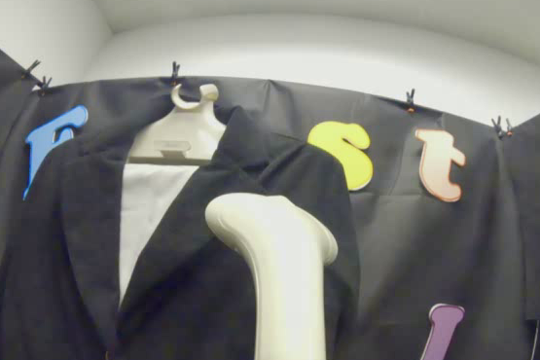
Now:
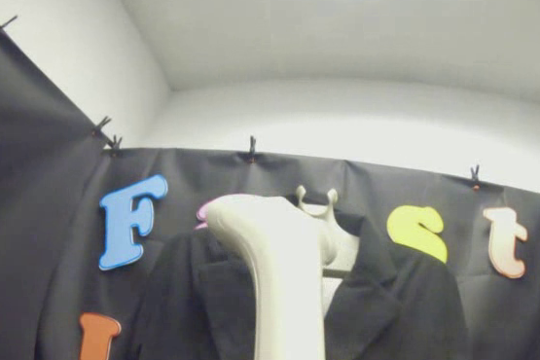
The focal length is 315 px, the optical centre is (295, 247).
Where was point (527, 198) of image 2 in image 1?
[468, 126]
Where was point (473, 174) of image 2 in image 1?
[408, 98]
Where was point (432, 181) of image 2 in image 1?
[361, 101]
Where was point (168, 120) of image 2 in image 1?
[102, 59]
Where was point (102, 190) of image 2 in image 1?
[29, 127]
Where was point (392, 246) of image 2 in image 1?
[261, 132]
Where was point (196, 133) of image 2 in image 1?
[124, 66]
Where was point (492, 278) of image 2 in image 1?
[423, 200]
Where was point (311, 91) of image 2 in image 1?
[250, 23]
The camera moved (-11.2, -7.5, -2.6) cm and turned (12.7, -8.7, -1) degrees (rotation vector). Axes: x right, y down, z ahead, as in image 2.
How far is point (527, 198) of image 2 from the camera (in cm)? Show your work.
Same point in image 1: (468, 126)
Lens distortion: too large to triangulate
Estimated depth: about 95.5 cm
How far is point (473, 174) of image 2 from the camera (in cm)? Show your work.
Same point in image 1: (408, 98)
Lens distortion: too large to triangulate
Estimated depth: about 102.2 cm
